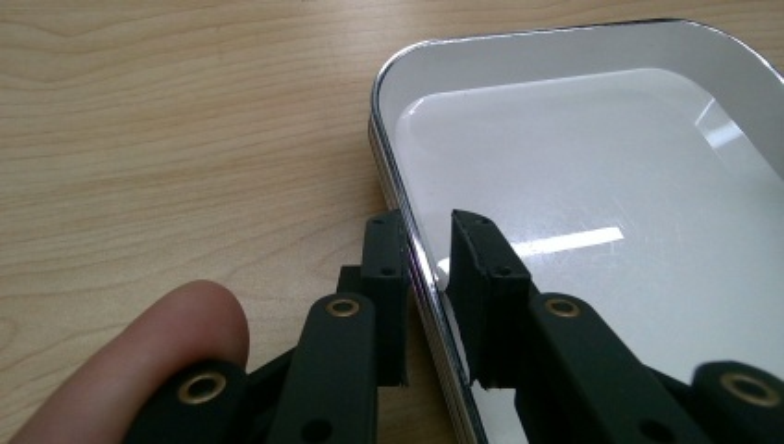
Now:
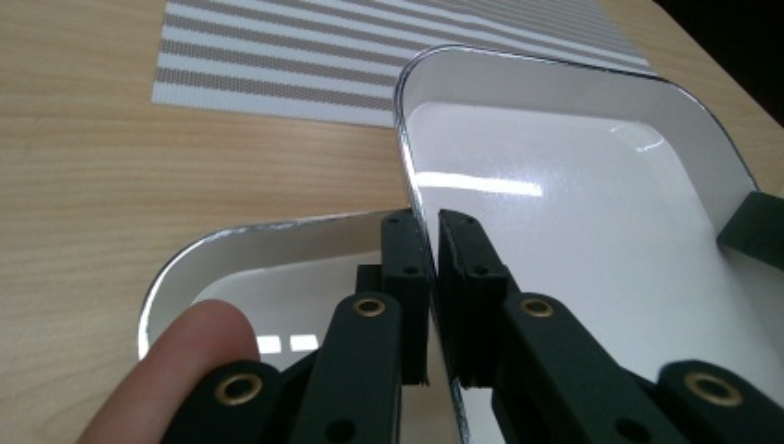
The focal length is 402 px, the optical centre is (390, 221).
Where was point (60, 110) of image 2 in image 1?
[231, 17]
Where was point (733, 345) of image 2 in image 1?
out of view
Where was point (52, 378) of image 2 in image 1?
[310, 232]
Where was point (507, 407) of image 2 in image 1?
on the gripper
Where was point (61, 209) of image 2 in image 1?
[265, 100]
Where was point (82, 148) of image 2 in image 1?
[261, 47]
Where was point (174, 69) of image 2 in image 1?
out of view
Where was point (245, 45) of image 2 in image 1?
out of view
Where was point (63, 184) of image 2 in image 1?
[258, 79]
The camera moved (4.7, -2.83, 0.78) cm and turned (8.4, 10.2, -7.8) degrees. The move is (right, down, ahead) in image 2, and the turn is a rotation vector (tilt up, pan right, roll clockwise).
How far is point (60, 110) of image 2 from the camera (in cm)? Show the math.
In image 1: (231, 17)
Lens distortion: small
With the camera's turn undone = (231, 17) rotated by (-8.4, -10.2, 7.8) degrees = (182, 49)
Shift in x = 182 - 60 = 122 px
Pixels from centre = 182 - 390 = -208 px
Depth = (focal length * move right - pixels from centre * move ahead) / shift = (402 * 4.7 - (-208) * 0.78) / 122 = (1889.4 - (-162.24)) / 122 = 2051.64 / 122 = 16.8 cm
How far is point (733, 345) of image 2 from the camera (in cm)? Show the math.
In image 1: out of view, so can't triangulate
Depth by eye: about 15.0 cm
